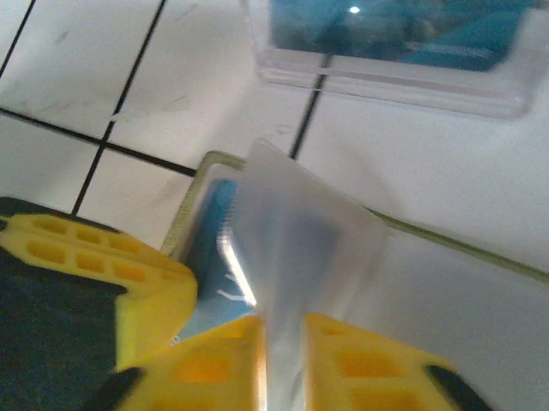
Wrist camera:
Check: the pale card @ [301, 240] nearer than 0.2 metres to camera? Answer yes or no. yes
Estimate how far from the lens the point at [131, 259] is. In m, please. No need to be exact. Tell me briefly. Maybe 0.11 metres.
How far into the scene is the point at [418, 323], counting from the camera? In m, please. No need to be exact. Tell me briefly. Close to 0.11 metres.
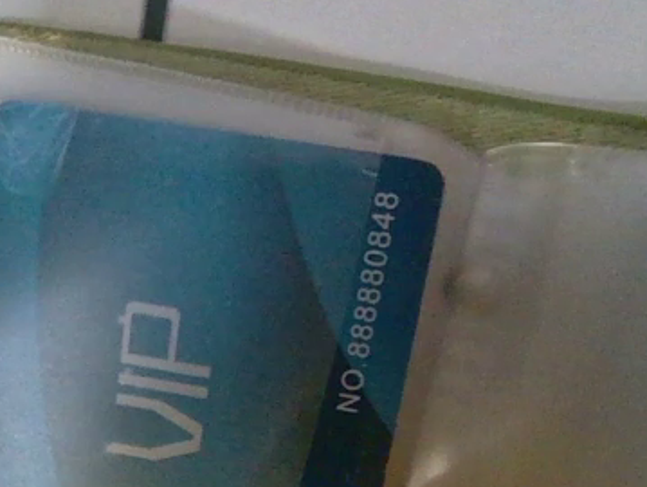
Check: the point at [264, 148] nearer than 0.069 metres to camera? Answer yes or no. no
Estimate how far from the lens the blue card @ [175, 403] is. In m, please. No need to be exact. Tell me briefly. Maybe 0.09 metres.
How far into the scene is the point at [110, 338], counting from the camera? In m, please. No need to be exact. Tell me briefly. Close to 0.09 metres.
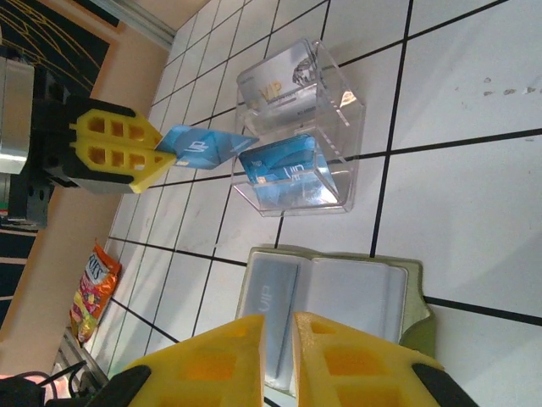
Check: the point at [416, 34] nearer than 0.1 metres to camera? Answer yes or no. no
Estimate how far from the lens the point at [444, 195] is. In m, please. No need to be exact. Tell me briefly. Maybe 0.21 metres.
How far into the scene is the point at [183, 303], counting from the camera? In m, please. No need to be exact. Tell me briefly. Close to 0.39 metres.
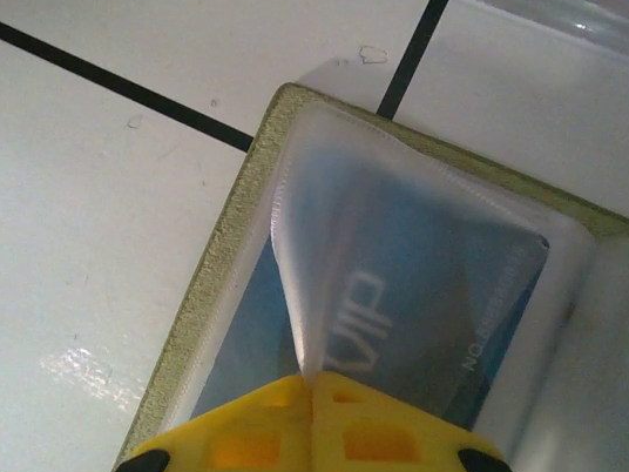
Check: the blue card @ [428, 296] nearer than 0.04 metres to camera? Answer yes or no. no
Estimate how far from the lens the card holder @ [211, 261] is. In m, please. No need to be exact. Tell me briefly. Maybe 0.10 metres.
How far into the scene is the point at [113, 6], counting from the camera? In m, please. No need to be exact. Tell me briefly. Close to 0.11 metres.
